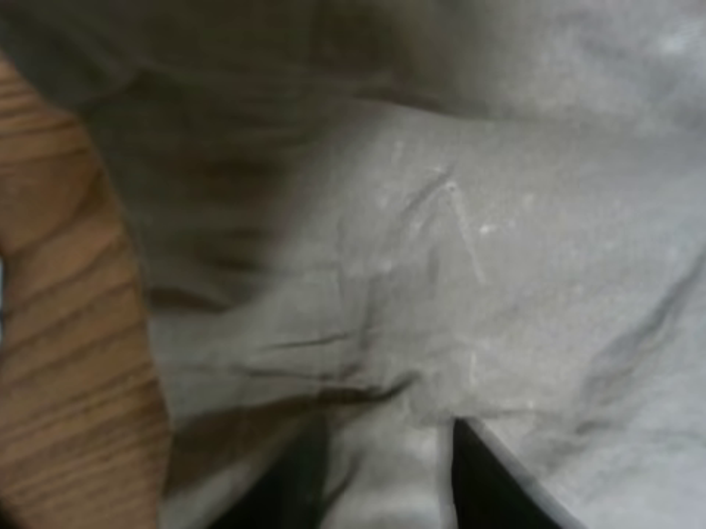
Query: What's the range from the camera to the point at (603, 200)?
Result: 14.5 centimeters
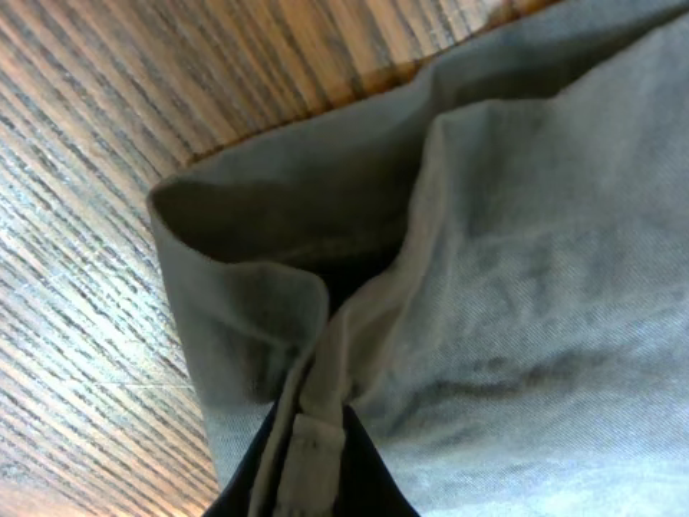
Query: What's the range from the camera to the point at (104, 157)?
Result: 7.3 centimeters
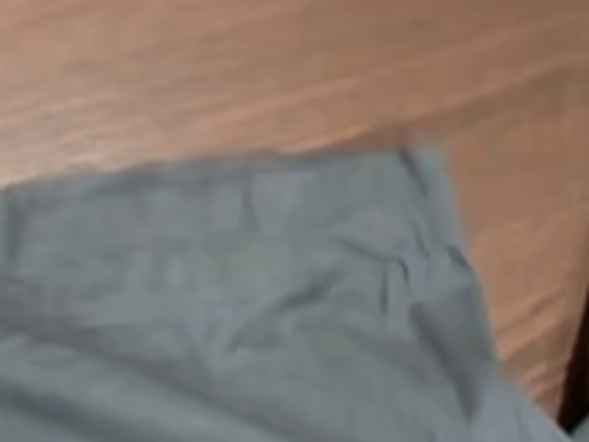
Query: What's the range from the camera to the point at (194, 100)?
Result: 41.2 centimeters
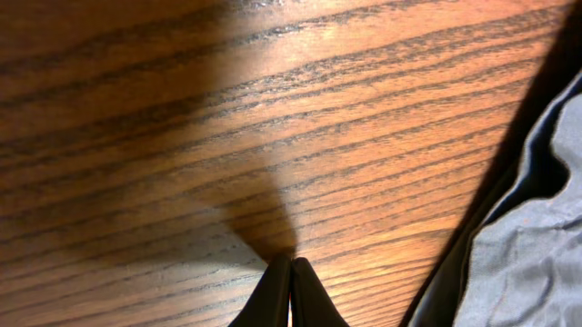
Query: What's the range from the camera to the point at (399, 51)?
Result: 7.6 centimeters
